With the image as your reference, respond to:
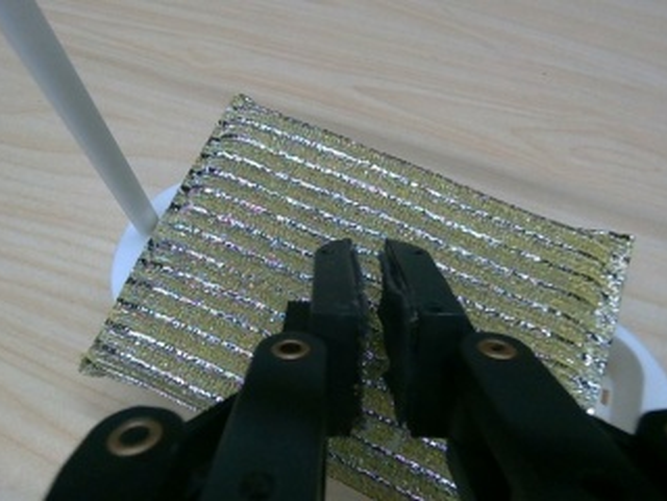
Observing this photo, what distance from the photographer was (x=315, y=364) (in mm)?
67

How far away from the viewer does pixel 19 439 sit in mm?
135

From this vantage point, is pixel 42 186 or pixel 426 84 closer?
pixel 42 186

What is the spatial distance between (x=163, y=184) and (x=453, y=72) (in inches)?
5.67

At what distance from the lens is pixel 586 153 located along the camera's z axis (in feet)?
0.643

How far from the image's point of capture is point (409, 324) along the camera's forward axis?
0.251 feet

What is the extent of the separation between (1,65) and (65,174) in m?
0.081

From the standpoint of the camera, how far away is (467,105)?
0.208 m

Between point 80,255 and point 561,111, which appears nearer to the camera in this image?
point 80,255

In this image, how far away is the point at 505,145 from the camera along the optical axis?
197 mm

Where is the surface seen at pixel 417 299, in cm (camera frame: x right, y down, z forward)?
(1.5, 0.9, 8.0)

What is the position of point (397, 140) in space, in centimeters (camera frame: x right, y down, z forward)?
(2.7, -4.7, 19.6)

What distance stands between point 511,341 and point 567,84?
0.190 m

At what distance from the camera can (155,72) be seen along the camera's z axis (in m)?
0.213

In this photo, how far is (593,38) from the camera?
0.233 metres

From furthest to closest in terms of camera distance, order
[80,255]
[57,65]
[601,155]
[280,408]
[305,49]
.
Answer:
[305,49] → [601,155] → [80,255] → [57,65] → [280,408]

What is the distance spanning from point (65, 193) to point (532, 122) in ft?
0.659

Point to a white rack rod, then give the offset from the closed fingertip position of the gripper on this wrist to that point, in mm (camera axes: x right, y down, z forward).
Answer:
[65,94], offset (-61, -37, -24)
